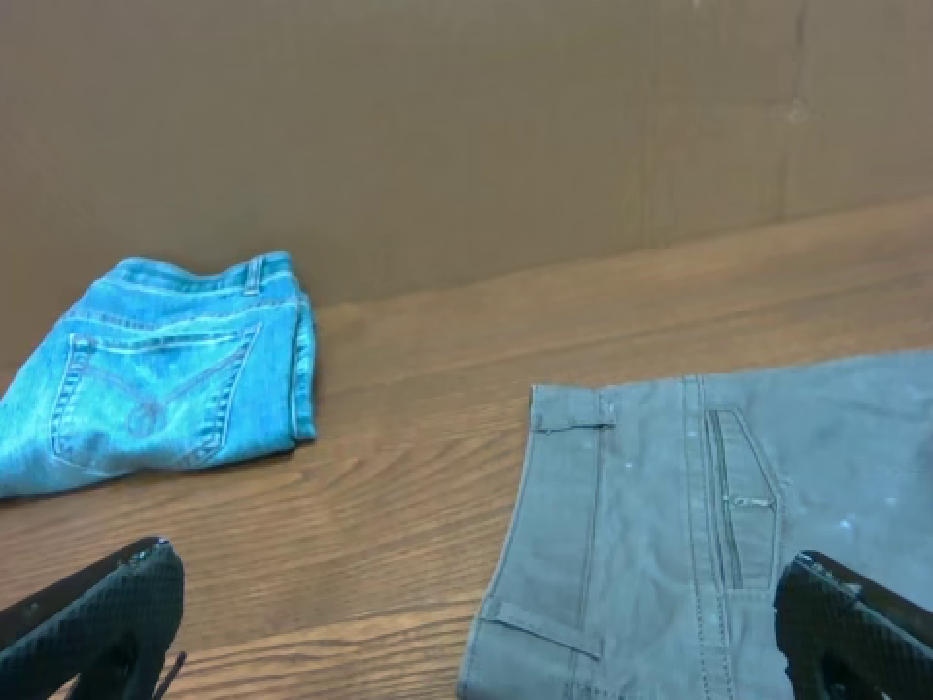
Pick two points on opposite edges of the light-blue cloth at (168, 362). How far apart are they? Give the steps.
Real span ~ 21.8 cm
Edges: (8, 388), (313, 339)
Apparent span = sqrt((313 - 8)**2 + (388 - 339)**2) = 309 px
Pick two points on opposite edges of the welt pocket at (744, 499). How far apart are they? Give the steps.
Real span ~ 3.3 cm
Edges: (713, 502), (777, 496)
Apparent span = sqrt((777 - 713)**2 + (502 - 496)**2) = 64 px
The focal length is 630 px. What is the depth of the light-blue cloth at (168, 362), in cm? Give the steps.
Depth = focal length * real span / apparent span = 630 * 21.8 / 309 = 44.4 cm
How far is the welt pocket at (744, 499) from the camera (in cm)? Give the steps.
Depth = focal length * real span / apparent span = 630 * 3.3 / 64 = 32.5 cm
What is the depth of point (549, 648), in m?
0.269
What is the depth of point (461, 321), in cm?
55.2
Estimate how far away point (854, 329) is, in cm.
44.9
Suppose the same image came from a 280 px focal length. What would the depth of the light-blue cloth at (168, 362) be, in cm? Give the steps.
Depth = focal length * real span / apparent span = 280 * 21.8 / 309 = 19.8 cm
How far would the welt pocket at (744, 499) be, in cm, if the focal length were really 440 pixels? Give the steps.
Depth = focal length * real span / apparent span = 440 * 3.3 / 64 = 22.7 cm
